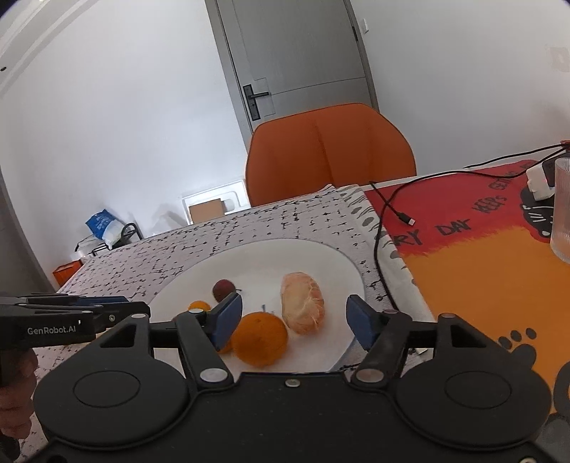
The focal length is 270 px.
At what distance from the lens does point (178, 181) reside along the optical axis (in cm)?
166.4

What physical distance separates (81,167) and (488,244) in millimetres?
2346

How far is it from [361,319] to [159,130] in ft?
5.977

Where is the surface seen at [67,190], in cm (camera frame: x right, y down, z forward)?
(-188.2, -37.6, 160.4)

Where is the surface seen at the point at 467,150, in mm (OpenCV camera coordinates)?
(606, -292, 741)

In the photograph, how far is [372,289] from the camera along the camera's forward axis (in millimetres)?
230

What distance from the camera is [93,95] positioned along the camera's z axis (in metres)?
1.321

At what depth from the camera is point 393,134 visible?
0.664 meters

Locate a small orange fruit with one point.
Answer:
[200, 305]

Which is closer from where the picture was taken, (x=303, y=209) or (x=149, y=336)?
(x=149, y=336)

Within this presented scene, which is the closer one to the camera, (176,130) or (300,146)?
(300,146)

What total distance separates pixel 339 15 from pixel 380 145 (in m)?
1.225

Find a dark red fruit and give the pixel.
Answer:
(223, 289)

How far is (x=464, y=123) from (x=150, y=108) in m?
1.747

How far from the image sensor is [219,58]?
1324 mm

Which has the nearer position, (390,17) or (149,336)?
(149,336)

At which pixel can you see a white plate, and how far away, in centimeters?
(321, 256), 24.4 centimeters

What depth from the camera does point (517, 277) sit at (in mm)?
186

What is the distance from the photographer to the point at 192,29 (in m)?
1.215

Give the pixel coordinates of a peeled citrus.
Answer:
(303, 306)

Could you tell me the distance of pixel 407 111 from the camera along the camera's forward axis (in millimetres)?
1115
